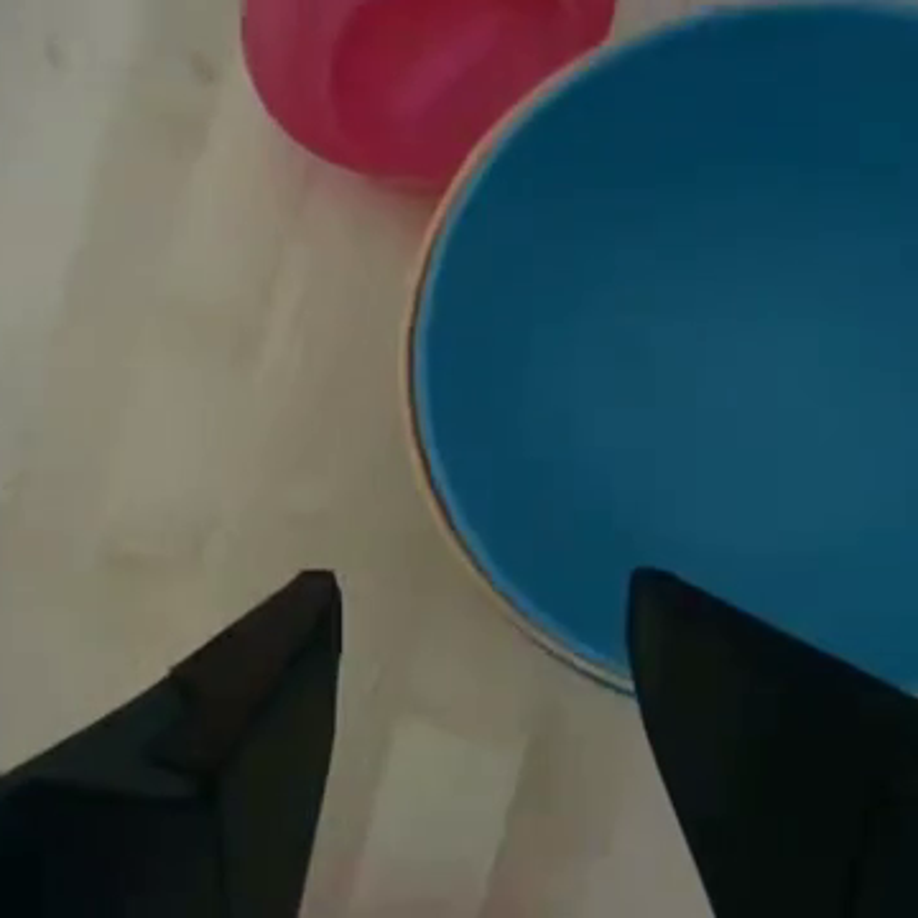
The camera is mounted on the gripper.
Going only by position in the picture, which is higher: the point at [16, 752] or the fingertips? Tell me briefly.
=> The fingertips are higher in the picture.
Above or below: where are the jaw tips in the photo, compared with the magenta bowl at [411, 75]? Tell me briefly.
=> The jaw tips appear below the magenta bowl at [411, 75] in the photo.
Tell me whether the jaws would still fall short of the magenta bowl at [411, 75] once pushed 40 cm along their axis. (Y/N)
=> N.
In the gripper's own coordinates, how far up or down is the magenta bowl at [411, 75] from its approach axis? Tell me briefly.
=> Go 8.6 cm up.
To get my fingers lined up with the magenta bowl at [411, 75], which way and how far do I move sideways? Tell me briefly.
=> 1.3 cm left, approximately.
